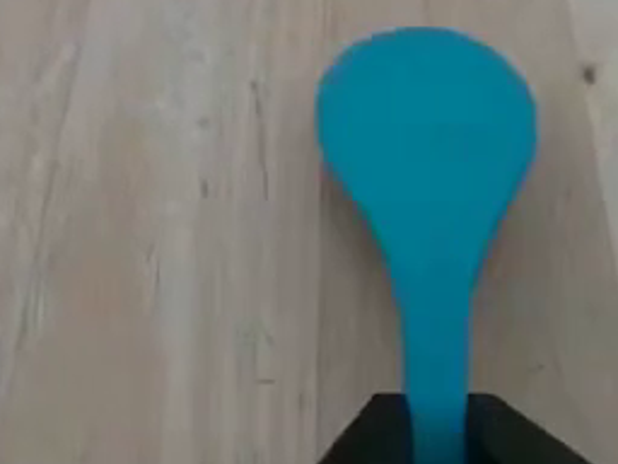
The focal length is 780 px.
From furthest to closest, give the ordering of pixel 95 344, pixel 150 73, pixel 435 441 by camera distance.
pixel 150 73 > pixel 95 344 > pixel 435 441

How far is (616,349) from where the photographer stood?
11.1 cm

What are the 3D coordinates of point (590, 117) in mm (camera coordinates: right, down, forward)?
(48, -20, 133)

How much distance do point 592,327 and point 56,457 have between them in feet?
0.259

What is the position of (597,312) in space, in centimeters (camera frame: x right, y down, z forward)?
(4.3, 1.2, 11.4)

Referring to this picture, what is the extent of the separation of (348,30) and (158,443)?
0.081 metres

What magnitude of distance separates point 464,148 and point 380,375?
0.034 m

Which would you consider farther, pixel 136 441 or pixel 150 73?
pixel 150 73

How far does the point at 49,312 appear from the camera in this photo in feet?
0.390

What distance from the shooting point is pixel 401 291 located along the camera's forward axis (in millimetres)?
103

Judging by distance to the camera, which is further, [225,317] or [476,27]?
[476,27]

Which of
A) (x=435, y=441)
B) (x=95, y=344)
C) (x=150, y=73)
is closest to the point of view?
(x=435, y=441)

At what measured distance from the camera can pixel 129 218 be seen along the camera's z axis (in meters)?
0.127

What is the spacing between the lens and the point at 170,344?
4.54 inches

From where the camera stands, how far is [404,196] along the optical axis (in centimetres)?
10.7

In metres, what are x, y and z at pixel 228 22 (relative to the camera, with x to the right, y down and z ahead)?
(-0.015, -0.038, 0.147)

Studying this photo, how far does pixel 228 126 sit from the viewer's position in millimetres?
135

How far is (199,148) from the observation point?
5.24 inches

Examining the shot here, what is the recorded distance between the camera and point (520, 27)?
0.144 meters

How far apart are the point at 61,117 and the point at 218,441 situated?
6.4 centimetres

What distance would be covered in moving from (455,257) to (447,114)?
2.1 cm

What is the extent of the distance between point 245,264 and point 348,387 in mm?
26
